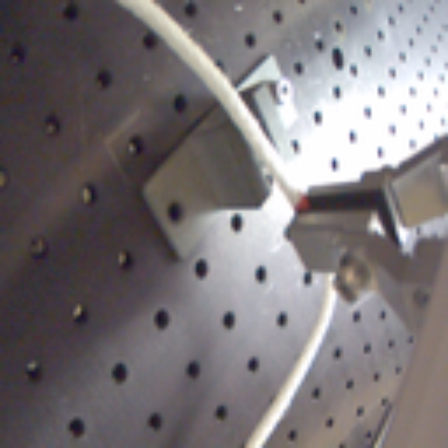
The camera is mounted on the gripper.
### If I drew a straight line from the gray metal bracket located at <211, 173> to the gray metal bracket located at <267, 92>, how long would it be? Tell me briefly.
roughly 35 mm

